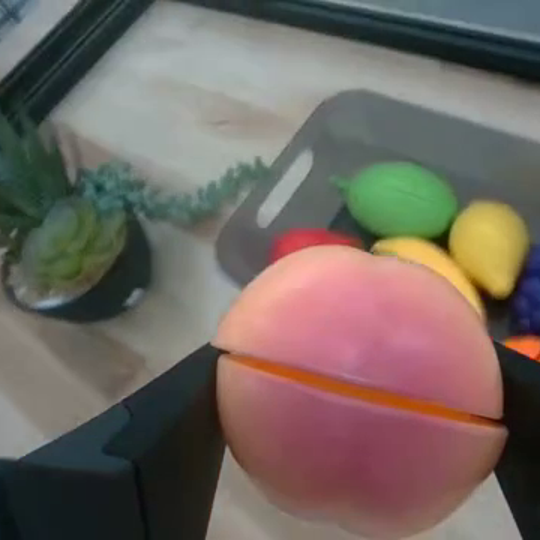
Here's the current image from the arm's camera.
The camera sees the banana at column 423, row 248 at a depth of 28.8 centimetres.
Checking the light green fruit at column 399, row 197 against the pink peach-like fruit at column 359, row 375, the farther from the camera turns out to be the light green fruit.
Side to side, the width of the light green fruit at column 399, row 197 is about 4.4 centimetres.
Physically, the light green fruit at column 399, row 197 is about 6.7 centimetres in length.
